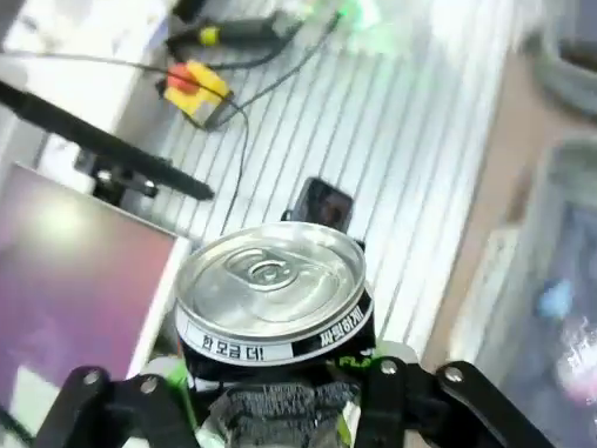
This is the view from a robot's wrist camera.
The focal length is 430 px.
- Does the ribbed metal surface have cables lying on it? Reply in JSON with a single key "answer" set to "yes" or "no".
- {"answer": "yes"}
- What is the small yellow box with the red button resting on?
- The yellow box with the red button is on the ribbed silver metal surface.
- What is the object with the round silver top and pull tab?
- It is a drink can.
- Checking: how far is point <205, 298> from my camera right now? Report lengths in inches. Round it.
- Around 5 inches.
- How far is point <282, 97> from me, looking through this camera? Report lengths in inches. Round it.
- Around 25 inches.
- Can you estimate how far the black can at <272, 279> is from point <11, 260>? Report lengths in inches. Round it.
- Around 28 inches.
